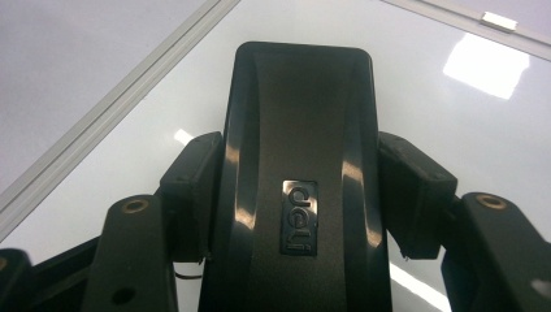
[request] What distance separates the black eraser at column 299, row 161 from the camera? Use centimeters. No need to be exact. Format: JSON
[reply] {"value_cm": 8}
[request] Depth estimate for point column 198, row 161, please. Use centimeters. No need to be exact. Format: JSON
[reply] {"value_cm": 7}
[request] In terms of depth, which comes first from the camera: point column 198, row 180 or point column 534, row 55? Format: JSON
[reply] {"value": "point column 198, row 180"}
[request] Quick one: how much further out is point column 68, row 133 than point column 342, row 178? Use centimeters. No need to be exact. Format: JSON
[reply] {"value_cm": 7}
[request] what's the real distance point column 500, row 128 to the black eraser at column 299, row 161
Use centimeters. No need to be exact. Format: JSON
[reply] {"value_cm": 13}
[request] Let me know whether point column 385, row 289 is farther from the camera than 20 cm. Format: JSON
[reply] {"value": false}
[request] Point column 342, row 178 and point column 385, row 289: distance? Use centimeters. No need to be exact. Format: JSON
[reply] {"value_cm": 3}
